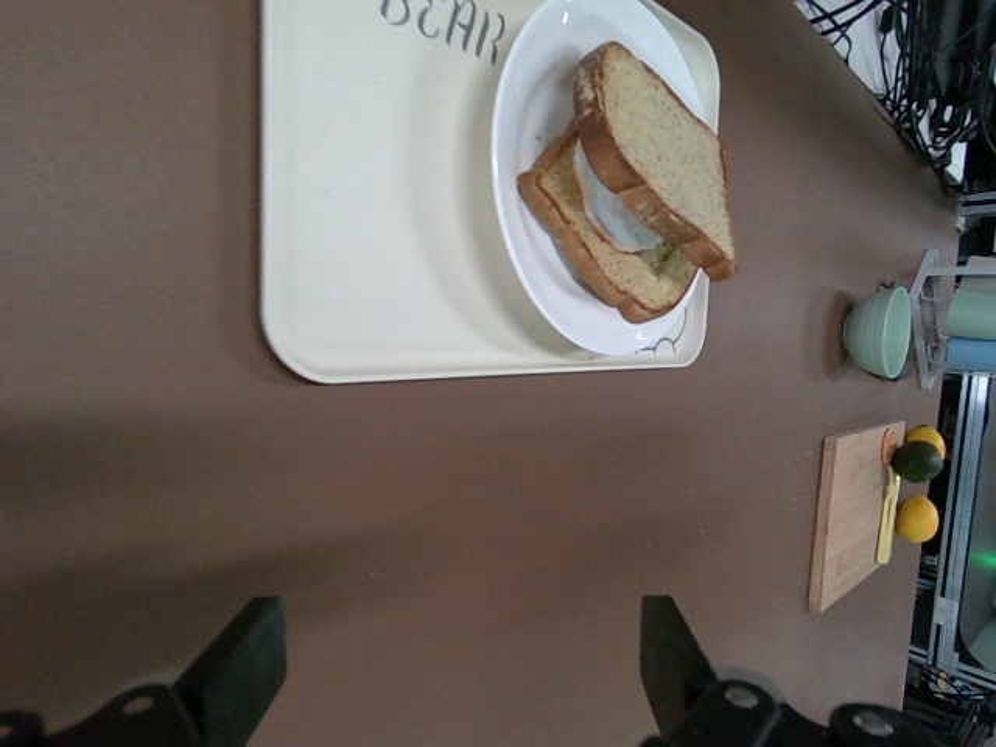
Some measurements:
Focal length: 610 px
Q: Tell me the along-axis distance from the gripper's tips to the slice bearing egg near (610,266).
(A) 56 millimeters (B) 237 millimeters (C) 27 millimeters (D) 115 millimeters
A: (B) 237 millimeters
Q: In gripper terms, how much left/right and up/down until the tool tip points at the slice bearing egg near (610,266)?
(A) 80 millimeters right; 115 millimeters down (B) 80 millimeters right; 115 millimeters up (C) 80 millimeters left; 115 millimeters up (D) 80 millimeters left; 115 millimeters down
A: (B) 80 millimeters right; 115 millimeters up
Q: how far to strafe and how far to raise or lower to aim at the plate near (526,148)
(A) 24 millimeters left; 186 millimeters down (B) 24 millimeters left; 186 millimeters up (C) 24 millimeters right; 186 millimeters up (D) 24 millimeters right; 186 millimeters down
A: (C) 24 millimeters right; 186 millimeters up
Q: Find the depth of the plate near (526,148).
(A) 972 millimeters (B) 599 millimeters (C) 1577 millimeters (D) 369 millimeters
A: (D) 369 millimeters
